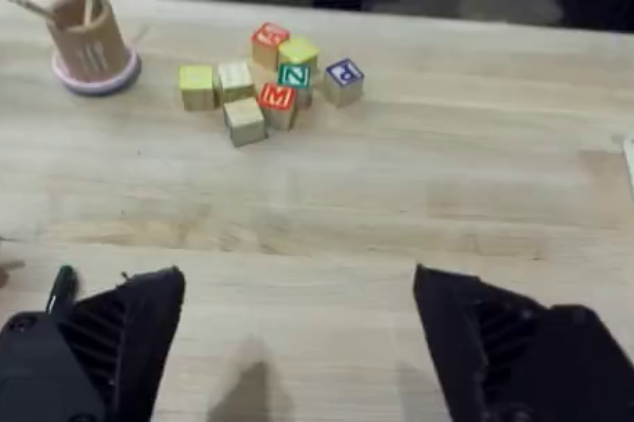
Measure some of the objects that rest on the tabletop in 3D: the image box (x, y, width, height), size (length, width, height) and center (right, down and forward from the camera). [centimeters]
- pink round coaster: [51, 47, 90, 48]; [8.2, 4.7, 1.6]; [-21.4, -13.0, 49.6] cm

